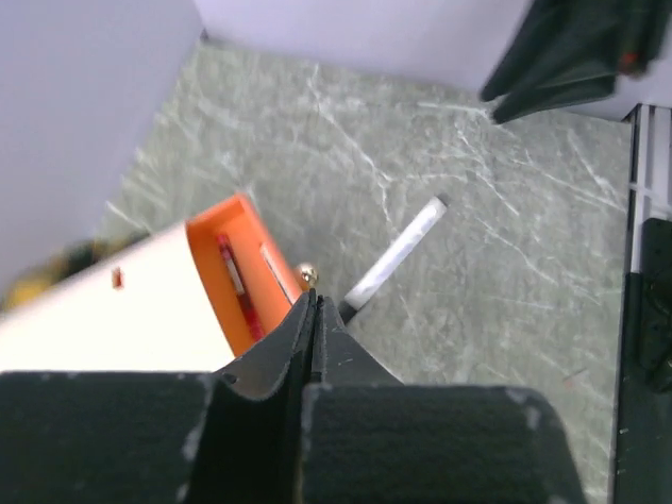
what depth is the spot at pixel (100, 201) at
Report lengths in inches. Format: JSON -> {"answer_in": 23.2}
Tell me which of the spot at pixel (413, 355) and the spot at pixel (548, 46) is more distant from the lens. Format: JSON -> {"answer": "spot at pixel (413, 355)"}
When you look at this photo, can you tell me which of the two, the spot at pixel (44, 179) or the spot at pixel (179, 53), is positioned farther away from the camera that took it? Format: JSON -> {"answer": "spot at pixel (179, 53)"}
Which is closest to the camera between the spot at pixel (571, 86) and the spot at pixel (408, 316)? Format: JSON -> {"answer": "spot at pixel (571, 86)"}
